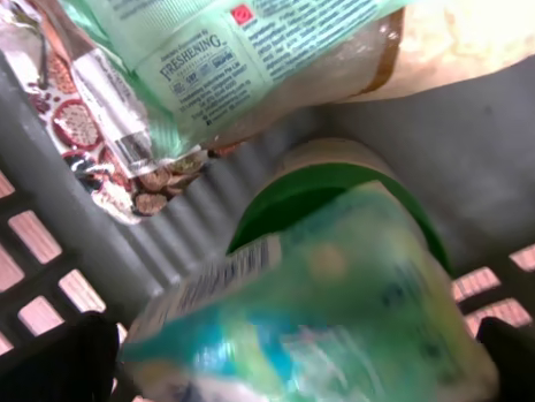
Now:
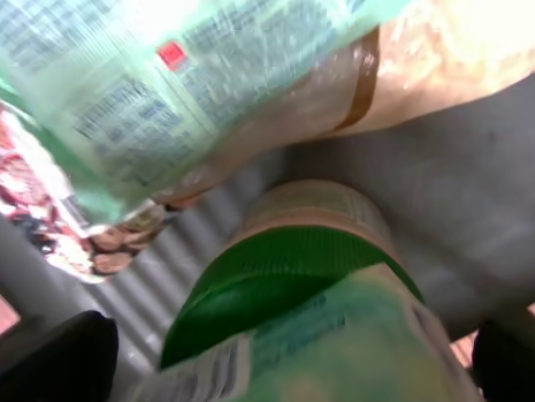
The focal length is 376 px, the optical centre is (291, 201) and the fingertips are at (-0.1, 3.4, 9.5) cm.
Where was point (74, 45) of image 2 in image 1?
out of view
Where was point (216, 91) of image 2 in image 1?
[276, 48]
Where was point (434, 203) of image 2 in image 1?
[436, 166]
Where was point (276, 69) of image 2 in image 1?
[325, 33]
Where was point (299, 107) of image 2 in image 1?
[332, 71]
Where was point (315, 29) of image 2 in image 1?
[359, 3]
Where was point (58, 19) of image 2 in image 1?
out of view
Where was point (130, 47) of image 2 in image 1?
[208, 6]
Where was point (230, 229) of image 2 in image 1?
[257, 182]
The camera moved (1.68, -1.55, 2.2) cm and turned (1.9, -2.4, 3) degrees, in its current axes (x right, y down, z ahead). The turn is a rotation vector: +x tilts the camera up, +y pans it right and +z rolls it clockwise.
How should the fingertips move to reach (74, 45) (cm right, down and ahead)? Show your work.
Match in image 1: out of view, so can't triangulate
Estimated depth: about 8.9 cm
Right of the camera = (x - centre x) * depth / focal length = (74 - 291) * 8.9 / 376 = -5.1 cm
Down from the camera = (y - centre y) * depth / focal length = (45 - 201) * 8.9 / 376 = -3.7 cm
From the fingertips = (right, down, depth) - fingertips = (-5.1, -3.7, 8.9) - (-0.1, 3.4, 9.5) = (-5.0, -7.1, -0.6) cm
Is that point where the fingertips would close? no
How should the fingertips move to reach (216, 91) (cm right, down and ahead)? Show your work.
Match in image 1: (276, 48)
Lens distortion: small
With the camera's turn undone = (276, 48) rotated by (-1.9, 2.4, -3) degrees = (284, 63)
Shift in x = 284 - 216 = 68 px
Pixels from centre = 284 - 291 = -7 px
Depth = (focal length * move right - pixels from centre * move ahead) / shift = (376 * 1.68 - (-7) * 2.2) / 68 = (631.68 - (-15.4)) / 68 = 647.08 / 68 = 9.5 cm
Right of the camera = (x - centre x) * depth / focal length = (216 - 291) * 9.5 / 376 = -1.9 cm
Down from the camera = (y - centre y) * depth / focal length = (91 - 201) * 9.5 / 376 = -2.8 cm
From the fingertips = (right, down, depth) - fingertips = (-1.9, -2.8, 9.5) - (-0.1, 3.4, 9.5) = (-1.8, -6.2, 0.0) cm
Is that point where the fingertips would close? no
